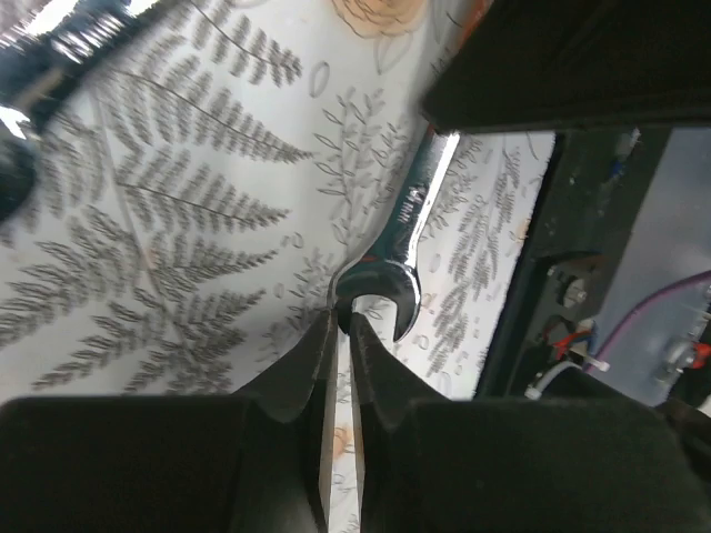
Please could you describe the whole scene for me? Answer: A dark gripper's jaws point at a shiny metal tool lying on a pale surface decorated with plants. Part of another shiny metal object is visible at the upper left. On the right, beyond the edge of the surface, there is some blurry equipment with coloured wires.
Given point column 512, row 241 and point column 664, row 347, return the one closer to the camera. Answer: point column 512, row 241
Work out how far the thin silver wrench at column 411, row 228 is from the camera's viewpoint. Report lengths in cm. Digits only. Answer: 14.9
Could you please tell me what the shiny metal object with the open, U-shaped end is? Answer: It is an open-ended wrench, also known as a spanner.
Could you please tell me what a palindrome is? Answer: A palindrome is a word or phrase that reads the same forwards and backwards, such as "level".
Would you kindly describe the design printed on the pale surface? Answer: It has a botanical print of dark grey fern fronds and leafy sprigs, with touches of orange flowers.
